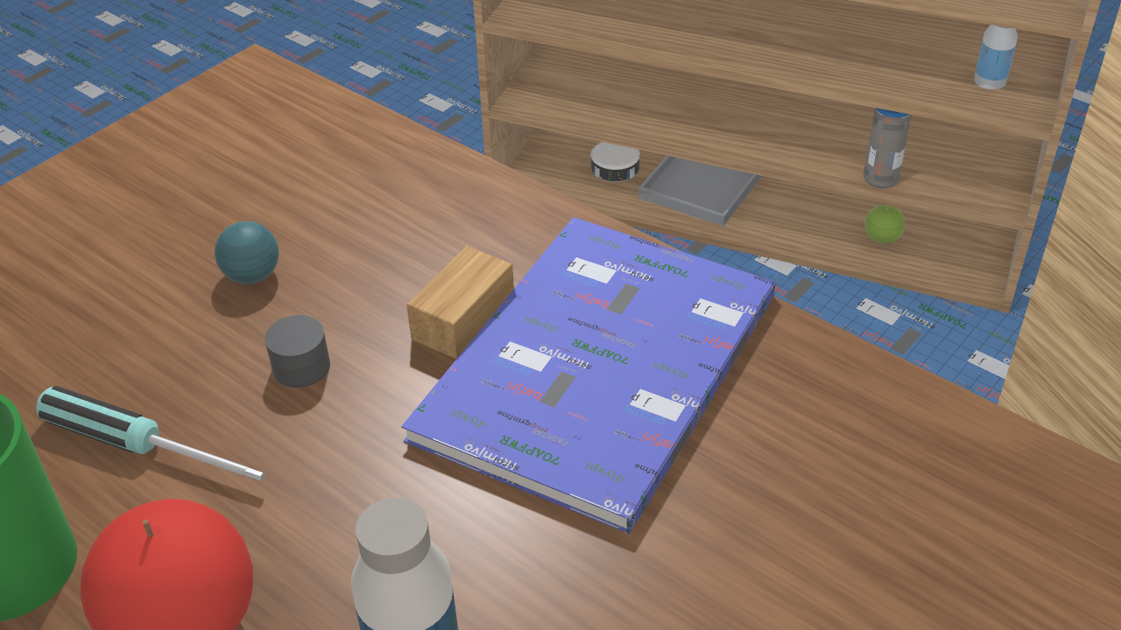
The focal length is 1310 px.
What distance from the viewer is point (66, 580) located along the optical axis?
0.67 meters

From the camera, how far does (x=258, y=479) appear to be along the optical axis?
70.7cm

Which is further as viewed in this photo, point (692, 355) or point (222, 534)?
point (692, 355)

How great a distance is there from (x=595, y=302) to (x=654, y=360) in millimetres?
61

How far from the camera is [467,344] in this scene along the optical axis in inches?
31.08

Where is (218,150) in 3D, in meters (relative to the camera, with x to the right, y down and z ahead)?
(-0.247, -0.119, 0.946)

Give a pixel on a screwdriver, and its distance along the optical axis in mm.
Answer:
(118,427), 725 mm

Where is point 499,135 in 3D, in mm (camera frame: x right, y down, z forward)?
(-103, -303, 2208)

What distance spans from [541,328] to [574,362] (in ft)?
0.11

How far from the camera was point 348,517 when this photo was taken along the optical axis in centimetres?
70.1

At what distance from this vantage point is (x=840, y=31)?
1.99 m

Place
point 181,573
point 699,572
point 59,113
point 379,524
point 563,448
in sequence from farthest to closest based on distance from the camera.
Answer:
point 59,113, point 563,448, point 699,572, point 181,573, point 379,524

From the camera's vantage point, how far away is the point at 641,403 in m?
0.74

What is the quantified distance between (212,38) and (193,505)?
218.2cm

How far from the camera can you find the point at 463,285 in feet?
2.59

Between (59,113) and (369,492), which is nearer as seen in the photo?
(369,492)

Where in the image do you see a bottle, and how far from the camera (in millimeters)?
(400, 571), 545 millimeters

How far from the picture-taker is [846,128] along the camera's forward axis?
2.08 metres

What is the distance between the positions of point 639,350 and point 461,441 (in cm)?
12.3
